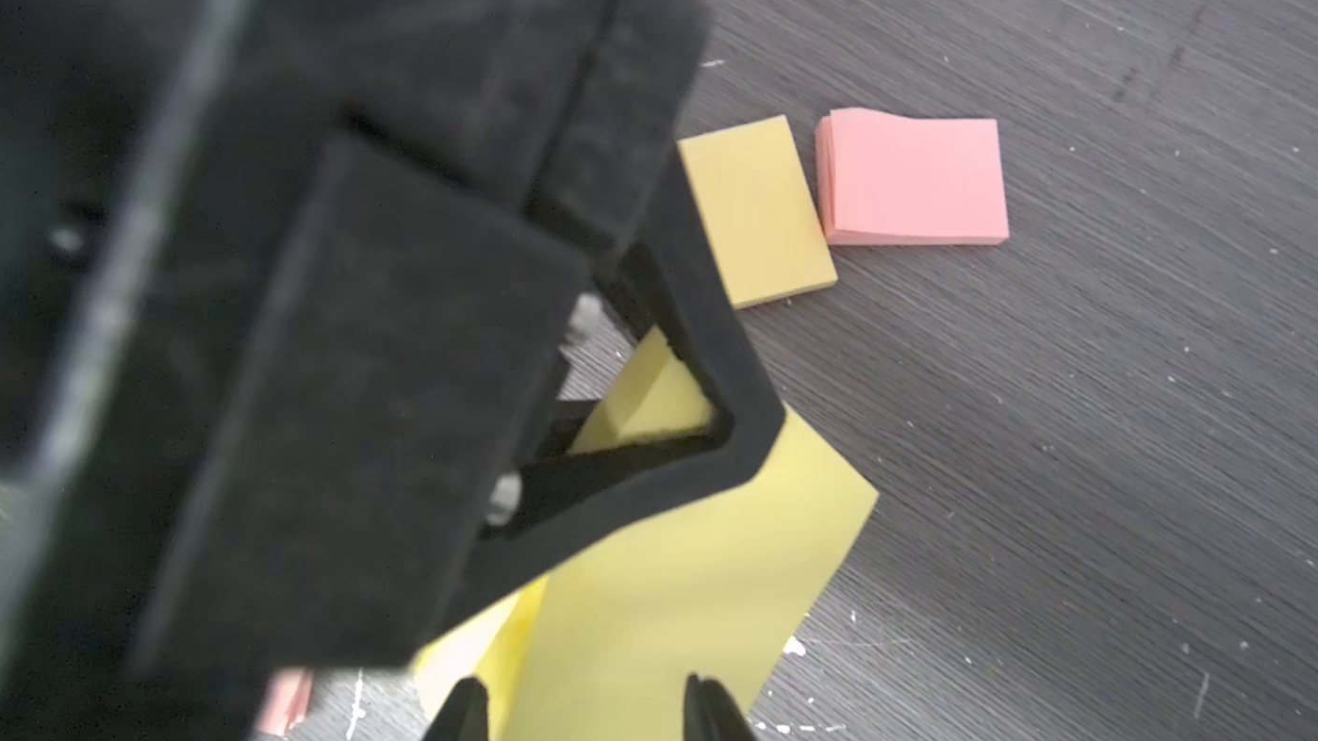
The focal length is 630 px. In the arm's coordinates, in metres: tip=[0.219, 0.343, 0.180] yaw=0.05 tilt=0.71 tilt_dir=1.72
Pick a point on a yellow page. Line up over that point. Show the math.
Yellow page: at (665, 618)
Going straight down, the gripper lands at: (611, 671)
Error right in the image ≈ 0.010 m
Error up in the image ≈ 0.007 m
Image right, in the arm's axes = (cos(yaw), sin(yaw)) = (cos(0.05), sin(0.05)) = (0.999, 0.050)
Image up, in the arm's axes = (-sin(yaw), cos(yaw)) = (-0.050, 0.999)
Move = error right · image right + error up · image up = 0.010 · (0.999, 0.050) + 0.007 · (-0.050, 0.999) = (0.010, 0.007) m
New position = tip + move = (0.219, 0.343) + (0.010, 0.007) = (0.229, 0.350) m
Length of the move = √(0.010² + 0.007²) = 0.012 m
Lined up to begin with (within 0.02 m)? 0.012 < 0.02, so yes
